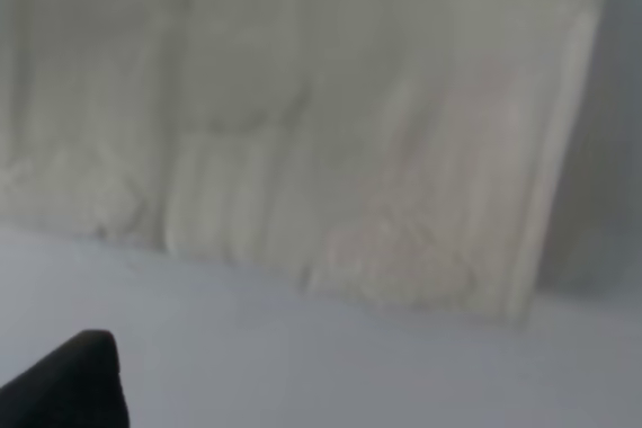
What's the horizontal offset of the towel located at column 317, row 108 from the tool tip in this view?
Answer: 16 millimetres to the left
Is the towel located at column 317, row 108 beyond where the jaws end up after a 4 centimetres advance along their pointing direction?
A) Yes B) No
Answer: A
